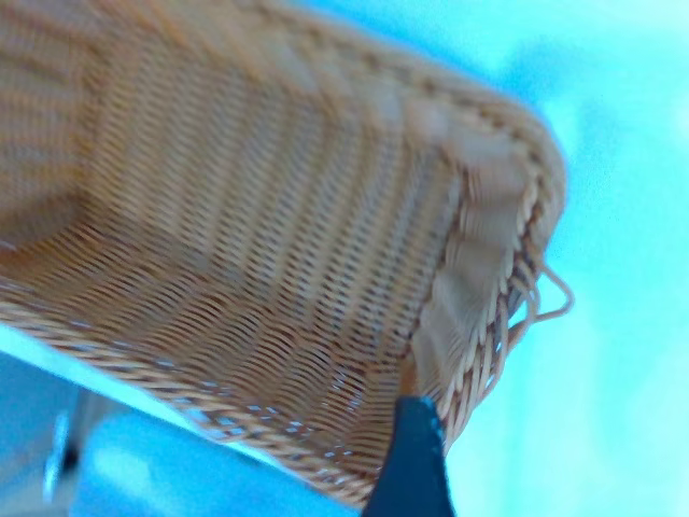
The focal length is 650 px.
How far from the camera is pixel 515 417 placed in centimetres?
41.8

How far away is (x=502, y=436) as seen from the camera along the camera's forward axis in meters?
0.424
